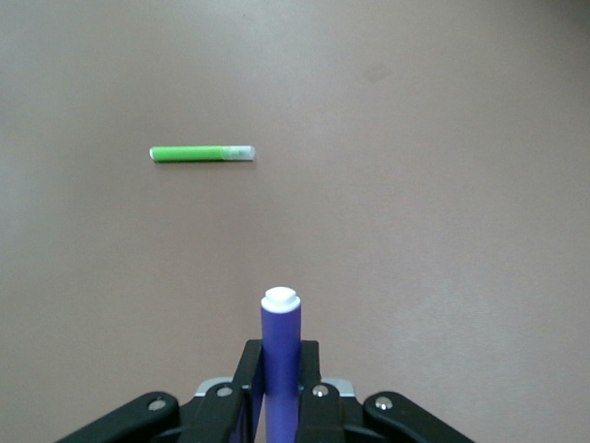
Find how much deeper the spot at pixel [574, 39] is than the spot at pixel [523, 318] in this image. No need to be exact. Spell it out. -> Eleven centimetres
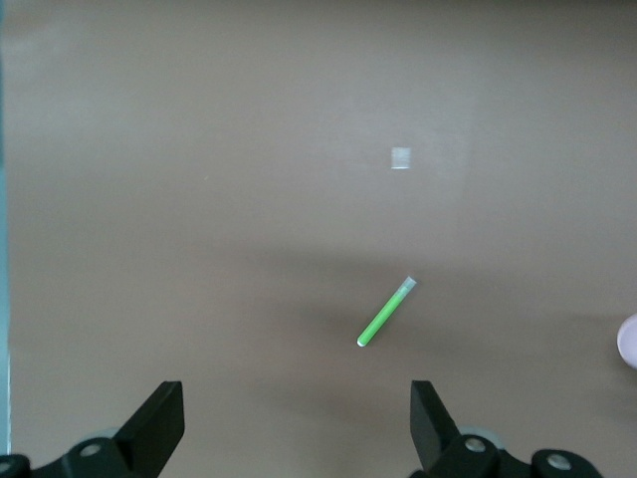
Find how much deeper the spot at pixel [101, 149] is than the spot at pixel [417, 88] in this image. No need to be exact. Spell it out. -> Ten centimetres
